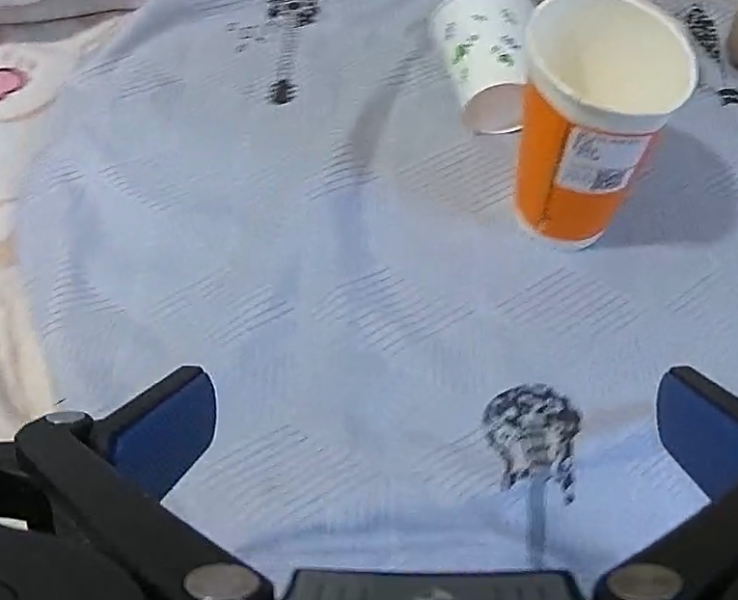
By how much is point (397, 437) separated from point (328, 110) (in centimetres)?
22.5

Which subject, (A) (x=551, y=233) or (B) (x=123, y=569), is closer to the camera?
(B) (x=123, y=569)

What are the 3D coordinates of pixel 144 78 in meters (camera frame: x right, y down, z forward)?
(-0.164, -0.154, 0.482)

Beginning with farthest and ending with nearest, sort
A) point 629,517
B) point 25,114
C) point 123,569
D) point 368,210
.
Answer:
1. point 25,114
2. point 368,210
3. point 629,517
4. point 123,569

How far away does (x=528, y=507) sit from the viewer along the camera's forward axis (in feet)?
1.121

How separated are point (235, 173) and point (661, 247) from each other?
0.268 m

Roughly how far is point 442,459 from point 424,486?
1.7cm

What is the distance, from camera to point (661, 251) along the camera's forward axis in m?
0.412

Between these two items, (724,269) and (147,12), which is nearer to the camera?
(724,269)

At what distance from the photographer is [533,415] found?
364 millimetres

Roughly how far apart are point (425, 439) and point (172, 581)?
0.981 feet

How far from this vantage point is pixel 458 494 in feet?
1.127

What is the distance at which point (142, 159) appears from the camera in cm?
44.6

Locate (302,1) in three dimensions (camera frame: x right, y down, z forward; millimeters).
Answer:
(-53, -224, 511)

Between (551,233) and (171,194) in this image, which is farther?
(171,194)

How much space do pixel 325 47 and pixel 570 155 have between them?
23.8cm

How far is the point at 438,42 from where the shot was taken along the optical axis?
18.25 inches

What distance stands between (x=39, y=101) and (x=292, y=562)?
15.04 inches

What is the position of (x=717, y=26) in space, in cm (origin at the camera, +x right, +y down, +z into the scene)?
(28.7, -22.1, 51.3)

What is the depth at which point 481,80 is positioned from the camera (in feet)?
1.367

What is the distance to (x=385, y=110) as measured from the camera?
46.4cm

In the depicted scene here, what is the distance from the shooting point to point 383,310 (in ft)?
1.294

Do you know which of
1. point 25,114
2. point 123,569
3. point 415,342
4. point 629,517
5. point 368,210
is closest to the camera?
point 123,569
